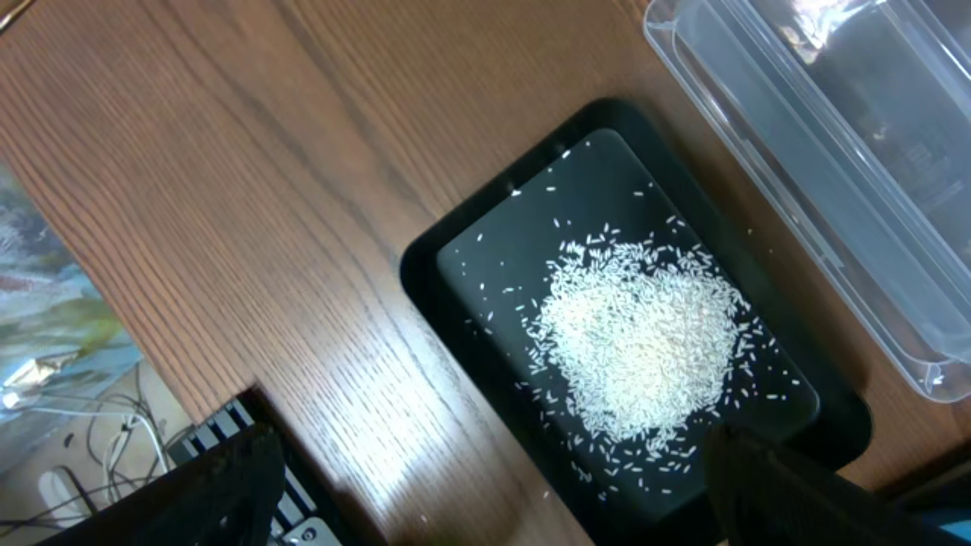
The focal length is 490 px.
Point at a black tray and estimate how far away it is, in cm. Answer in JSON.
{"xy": [601, 176], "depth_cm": 34.3}
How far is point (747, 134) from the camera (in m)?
0.330
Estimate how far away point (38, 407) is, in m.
0.938
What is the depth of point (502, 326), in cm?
35.7
